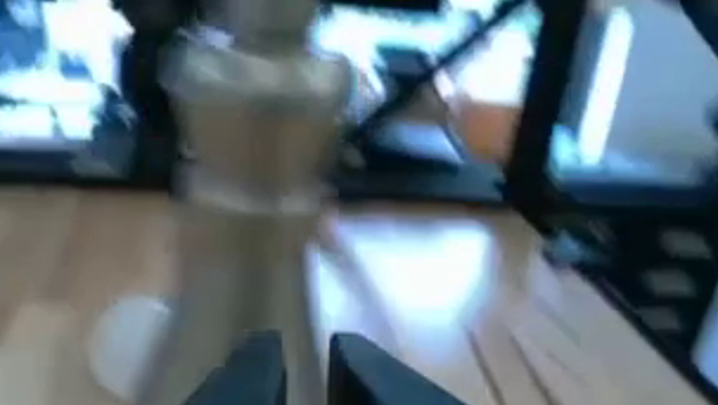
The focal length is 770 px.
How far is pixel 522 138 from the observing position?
826 millimetres

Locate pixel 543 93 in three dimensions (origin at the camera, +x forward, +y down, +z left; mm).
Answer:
(808, -107, -176)

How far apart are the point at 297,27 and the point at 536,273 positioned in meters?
0.585

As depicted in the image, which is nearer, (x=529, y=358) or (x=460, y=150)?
(x=529, y=358)

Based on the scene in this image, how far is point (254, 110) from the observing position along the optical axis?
14.8cm

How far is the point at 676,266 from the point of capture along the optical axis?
0.912 meters

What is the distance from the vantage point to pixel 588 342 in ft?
1.942

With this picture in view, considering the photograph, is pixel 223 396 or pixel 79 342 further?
pixel 79 342

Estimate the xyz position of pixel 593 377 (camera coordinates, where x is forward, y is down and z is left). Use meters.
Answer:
(0.545, 0.118, -0.153)

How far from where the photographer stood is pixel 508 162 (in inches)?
33.02

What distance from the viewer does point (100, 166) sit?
0.760 metres

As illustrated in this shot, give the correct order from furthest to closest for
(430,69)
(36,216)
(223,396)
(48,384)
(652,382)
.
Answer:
(430,69)
(36,216)
(652,382)
(48,384)
(223,396)

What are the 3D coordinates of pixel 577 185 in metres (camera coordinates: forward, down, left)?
(0.907, -0.017, -0.234)

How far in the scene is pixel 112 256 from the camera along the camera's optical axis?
619 millimetres

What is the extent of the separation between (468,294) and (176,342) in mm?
491

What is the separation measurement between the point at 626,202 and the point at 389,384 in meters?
0.840

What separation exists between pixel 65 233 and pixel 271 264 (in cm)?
54.5

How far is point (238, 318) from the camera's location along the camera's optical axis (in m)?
0.162

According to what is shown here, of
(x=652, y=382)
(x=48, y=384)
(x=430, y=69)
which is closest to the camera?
(x=48, y=384)

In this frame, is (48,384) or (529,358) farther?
(529,358)

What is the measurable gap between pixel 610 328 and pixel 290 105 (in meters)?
0.527

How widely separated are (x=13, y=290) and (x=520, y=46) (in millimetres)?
533

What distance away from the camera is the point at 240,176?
15.4cm
